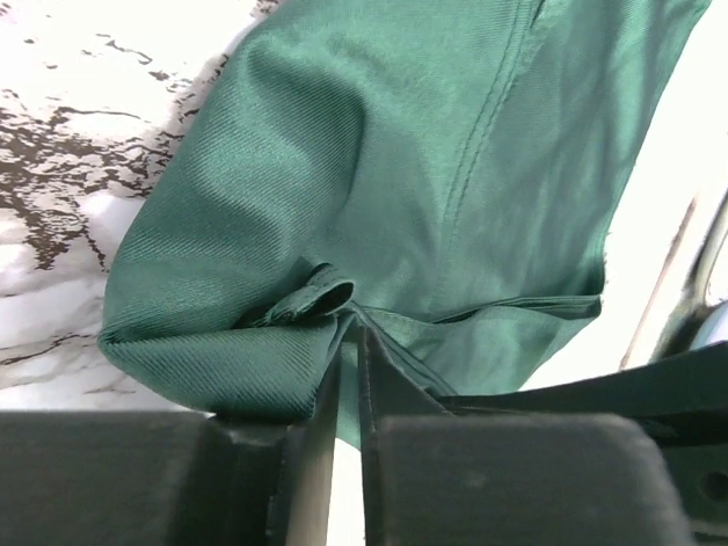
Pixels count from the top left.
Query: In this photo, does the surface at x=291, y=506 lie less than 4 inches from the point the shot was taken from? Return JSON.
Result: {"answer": true}
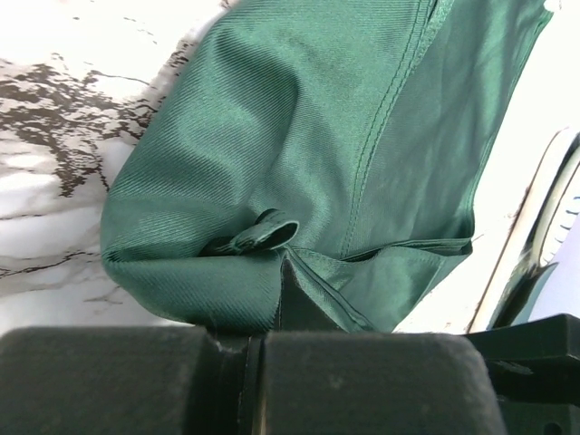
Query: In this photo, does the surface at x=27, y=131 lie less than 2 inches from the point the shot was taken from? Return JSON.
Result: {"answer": false}
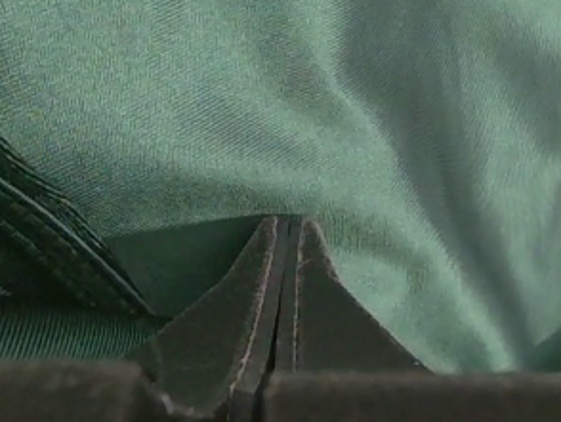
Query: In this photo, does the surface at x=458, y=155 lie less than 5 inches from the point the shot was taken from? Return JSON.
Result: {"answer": false}
